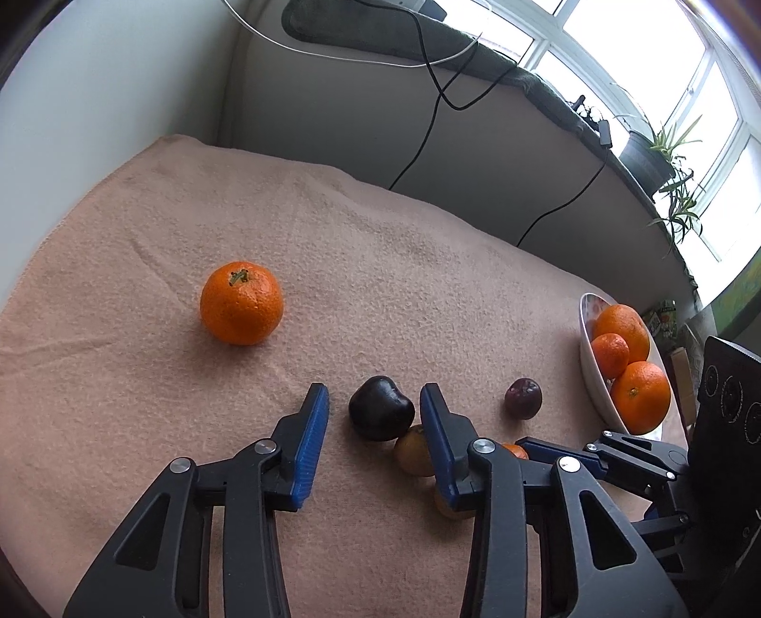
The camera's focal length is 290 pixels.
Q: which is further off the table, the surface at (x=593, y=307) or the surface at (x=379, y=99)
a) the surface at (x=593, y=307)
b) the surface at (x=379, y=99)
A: b
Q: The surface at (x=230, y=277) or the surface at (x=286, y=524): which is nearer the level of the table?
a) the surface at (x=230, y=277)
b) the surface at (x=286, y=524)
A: b
